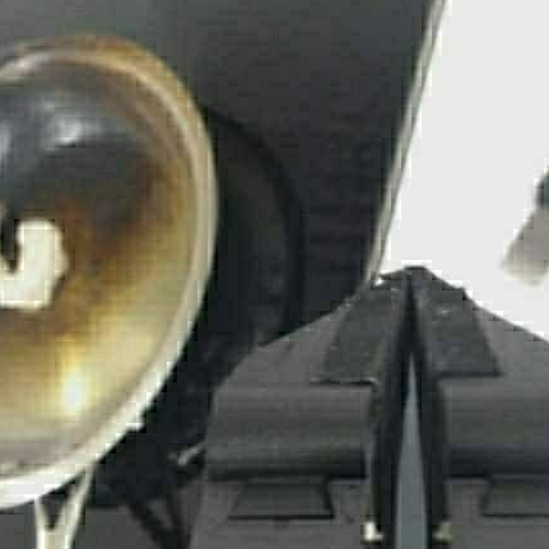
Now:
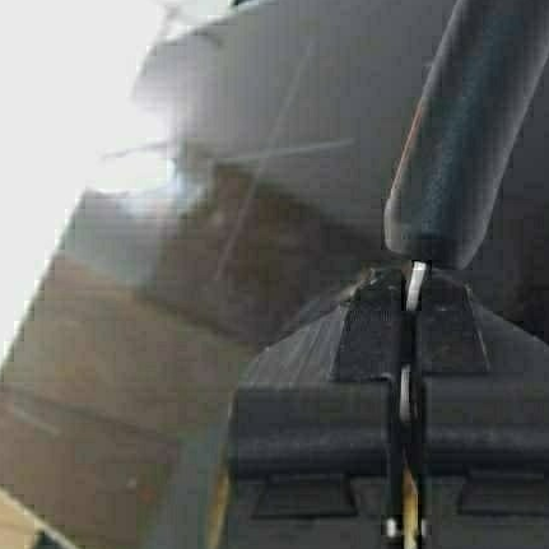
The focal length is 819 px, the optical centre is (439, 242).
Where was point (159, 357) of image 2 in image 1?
out of view
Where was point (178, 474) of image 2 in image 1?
out of view
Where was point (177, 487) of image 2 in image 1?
out of view
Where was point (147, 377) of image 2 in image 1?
out of view
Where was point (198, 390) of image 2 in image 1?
out of view
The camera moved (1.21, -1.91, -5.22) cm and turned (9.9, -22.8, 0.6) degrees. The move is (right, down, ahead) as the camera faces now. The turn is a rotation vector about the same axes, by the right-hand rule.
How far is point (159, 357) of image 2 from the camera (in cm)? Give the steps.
In image 1: out of view, so can't triangulate
Estimated depth ≈ 66.2 cm
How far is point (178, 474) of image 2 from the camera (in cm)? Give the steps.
In image 1: out of view, so can't triangulate
Estimated depth ≈ 56.9 cm
